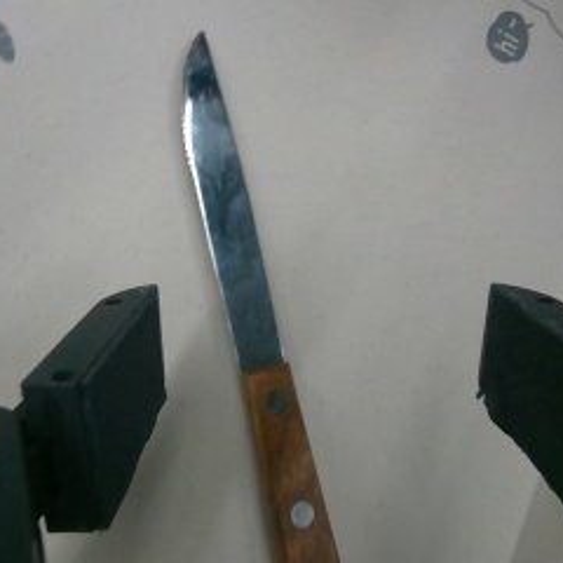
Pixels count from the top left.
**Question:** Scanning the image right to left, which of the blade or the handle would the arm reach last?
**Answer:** the blade

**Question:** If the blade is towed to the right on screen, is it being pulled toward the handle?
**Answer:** yes

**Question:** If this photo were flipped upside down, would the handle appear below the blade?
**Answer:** no

